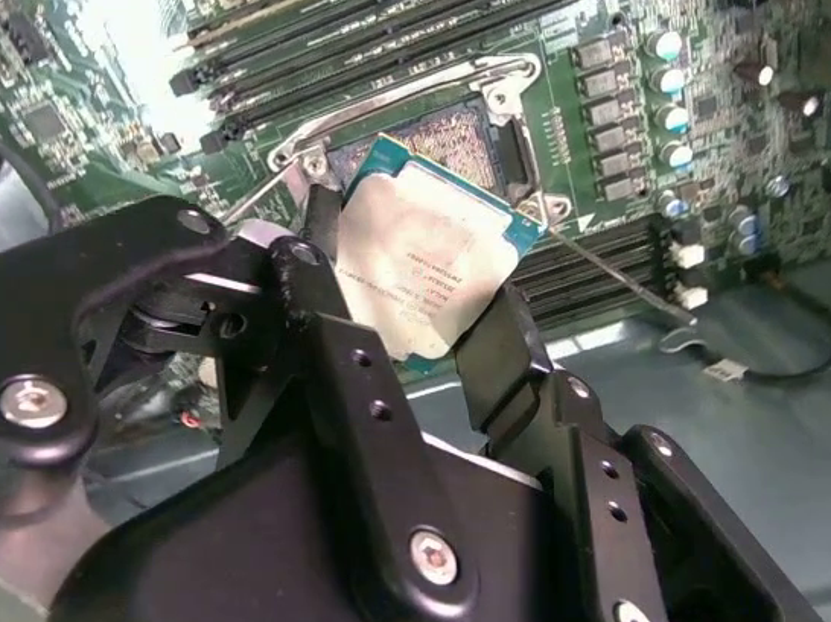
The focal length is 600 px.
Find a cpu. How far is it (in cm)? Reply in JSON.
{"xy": [420, 259], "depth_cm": 14.2}
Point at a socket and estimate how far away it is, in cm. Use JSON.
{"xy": [451, 139], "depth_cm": 22.0}
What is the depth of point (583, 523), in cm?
7.9
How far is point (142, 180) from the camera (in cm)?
23.2
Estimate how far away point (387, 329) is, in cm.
15.4
